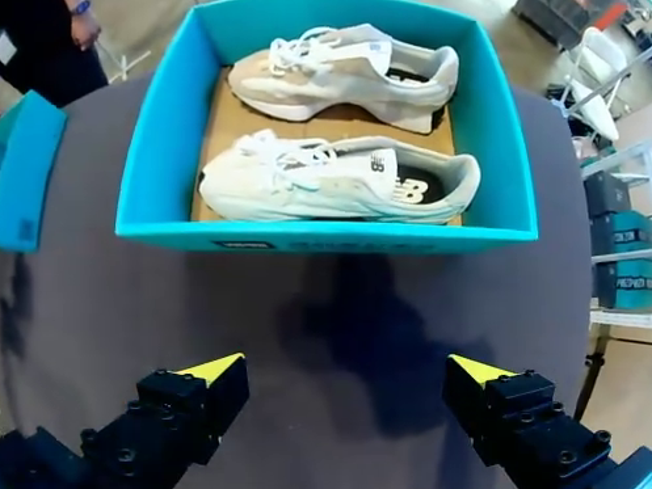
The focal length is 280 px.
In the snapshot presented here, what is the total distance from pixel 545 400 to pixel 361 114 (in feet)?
1.217

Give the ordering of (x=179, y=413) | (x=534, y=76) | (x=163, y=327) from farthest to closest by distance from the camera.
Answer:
(x=534, y=76) > (x=163, y=327) > (x=179, y=413)

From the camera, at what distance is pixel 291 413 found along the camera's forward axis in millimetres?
303

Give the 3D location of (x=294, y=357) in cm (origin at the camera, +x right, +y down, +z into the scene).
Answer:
(-4.0, 13.6, 31.3)

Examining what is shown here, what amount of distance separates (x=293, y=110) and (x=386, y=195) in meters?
0.185

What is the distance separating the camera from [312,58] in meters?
0.261

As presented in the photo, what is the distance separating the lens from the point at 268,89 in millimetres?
290

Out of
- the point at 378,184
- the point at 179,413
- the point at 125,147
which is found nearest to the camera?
the point at 179,413

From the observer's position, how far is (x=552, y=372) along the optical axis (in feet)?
1.019

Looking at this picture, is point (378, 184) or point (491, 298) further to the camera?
point (491, 298)

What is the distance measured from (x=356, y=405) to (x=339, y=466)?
0.106 meters

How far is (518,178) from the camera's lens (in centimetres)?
21.4

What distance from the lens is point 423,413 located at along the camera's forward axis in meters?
0.305

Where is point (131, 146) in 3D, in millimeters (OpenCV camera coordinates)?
(-181, -93, 198)

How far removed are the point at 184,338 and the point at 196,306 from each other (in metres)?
0.049

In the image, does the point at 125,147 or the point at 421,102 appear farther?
the point at 125,147

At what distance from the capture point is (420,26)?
267 mm

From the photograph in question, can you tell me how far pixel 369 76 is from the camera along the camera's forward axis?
0.249m

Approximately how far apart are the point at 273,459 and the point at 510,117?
51.0cm

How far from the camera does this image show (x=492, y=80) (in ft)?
0.762

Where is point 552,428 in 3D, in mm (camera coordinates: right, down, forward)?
(62, 51, 44)

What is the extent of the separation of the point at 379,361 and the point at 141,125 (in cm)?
37.1

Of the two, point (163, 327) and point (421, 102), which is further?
point (163, 327)
